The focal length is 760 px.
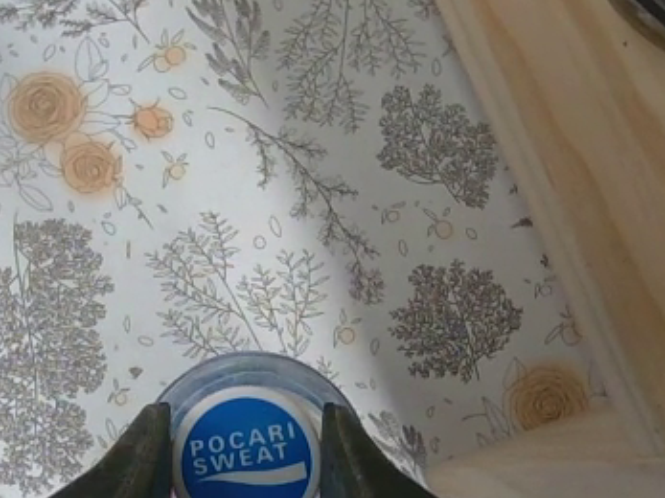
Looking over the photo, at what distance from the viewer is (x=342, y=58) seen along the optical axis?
0.404 metres

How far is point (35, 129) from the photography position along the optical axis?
376 mm

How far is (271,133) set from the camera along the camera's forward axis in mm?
388

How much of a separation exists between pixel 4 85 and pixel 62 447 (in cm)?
18.8

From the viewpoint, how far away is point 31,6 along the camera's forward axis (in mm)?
396

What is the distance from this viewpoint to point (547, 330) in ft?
1.221

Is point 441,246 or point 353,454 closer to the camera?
point 353,454

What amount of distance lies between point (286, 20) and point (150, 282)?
0.515ft

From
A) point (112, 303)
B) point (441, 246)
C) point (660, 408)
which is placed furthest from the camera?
point (441, 246)

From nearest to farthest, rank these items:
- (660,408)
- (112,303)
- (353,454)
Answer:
1. (353,454)
2. (660,408)
3. (112,303)

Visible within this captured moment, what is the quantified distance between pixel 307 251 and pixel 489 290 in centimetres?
9.0

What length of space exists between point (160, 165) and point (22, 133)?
0.073 metres

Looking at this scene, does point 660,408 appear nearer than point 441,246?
Yes

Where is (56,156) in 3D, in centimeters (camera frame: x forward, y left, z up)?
(37.3, 13.9, 4.7)

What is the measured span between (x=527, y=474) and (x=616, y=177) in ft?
0.315

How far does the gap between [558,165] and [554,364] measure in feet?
0.752

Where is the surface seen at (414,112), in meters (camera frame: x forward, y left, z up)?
(0.399, -0.041, 0.069)

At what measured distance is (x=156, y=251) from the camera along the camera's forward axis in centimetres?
36.3

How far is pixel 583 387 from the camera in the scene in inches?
14.40

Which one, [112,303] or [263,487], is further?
[112,303]

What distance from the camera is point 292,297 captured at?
364 mm

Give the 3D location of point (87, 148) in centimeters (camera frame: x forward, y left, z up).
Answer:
(37.6, 12.4, 5.1)

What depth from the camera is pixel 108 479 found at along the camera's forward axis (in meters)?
0.097
